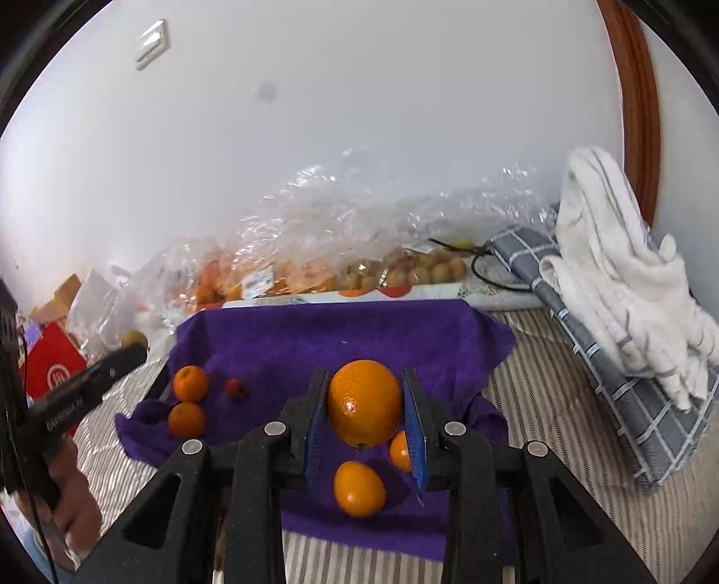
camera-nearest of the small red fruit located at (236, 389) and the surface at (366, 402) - the surface at (366, 402)
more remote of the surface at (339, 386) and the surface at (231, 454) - the surface at (339, 386)
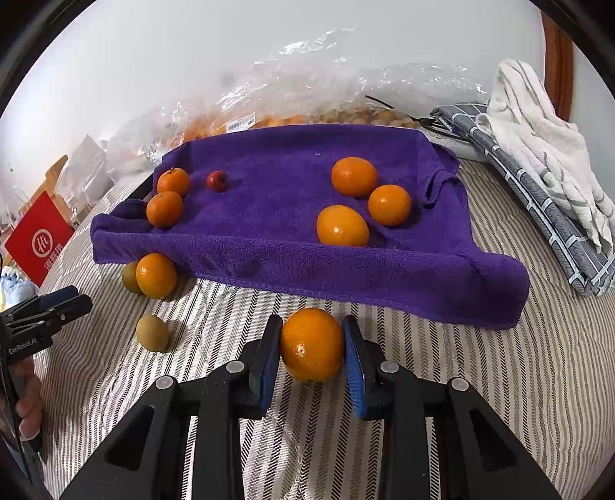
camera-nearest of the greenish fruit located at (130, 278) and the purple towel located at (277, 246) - the purple towel
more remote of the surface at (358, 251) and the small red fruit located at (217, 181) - the small red fruit located at (217, 181)
